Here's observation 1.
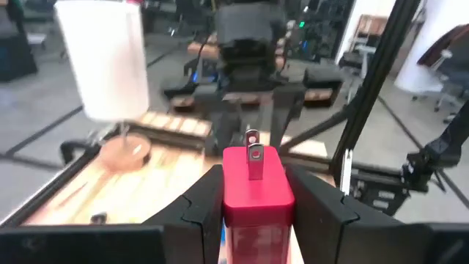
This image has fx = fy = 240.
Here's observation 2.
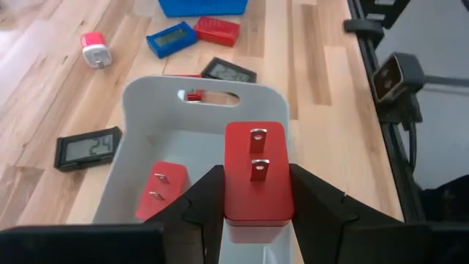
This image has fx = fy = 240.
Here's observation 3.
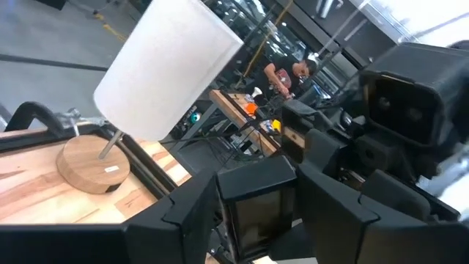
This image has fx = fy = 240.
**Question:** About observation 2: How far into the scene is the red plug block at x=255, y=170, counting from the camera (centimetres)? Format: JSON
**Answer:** {"answer_cm": 9}

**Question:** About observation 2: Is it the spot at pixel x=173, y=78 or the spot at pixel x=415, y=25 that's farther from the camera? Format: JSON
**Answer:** {"answer": "spot at pixel x=415, y=25"}

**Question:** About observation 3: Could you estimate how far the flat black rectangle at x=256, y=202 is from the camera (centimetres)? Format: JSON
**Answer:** {"answer_cm": 10}

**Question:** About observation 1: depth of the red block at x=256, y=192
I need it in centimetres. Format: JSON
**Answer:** {"answer_cm": 9}

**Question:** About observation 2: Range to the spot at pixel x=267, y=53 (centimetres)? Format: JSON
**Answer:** {"answer_cm": 34}

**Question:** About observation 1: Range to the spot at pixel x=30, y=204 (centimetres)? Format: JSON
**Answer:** {"answer_cm": 54}

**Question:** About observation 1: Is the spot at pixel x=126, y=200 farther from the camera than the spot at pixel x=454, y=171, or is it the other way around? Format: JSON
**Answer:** {"answer": "spot at pixel x=454, y=171"}

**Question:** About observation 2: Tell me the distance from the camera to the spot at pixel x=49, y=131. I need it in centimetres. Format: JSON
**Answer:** {"answer_cm": 27}

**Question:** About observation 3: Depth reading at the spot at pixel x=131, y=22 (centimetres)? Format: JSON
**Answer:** {"answer_cm": 501}

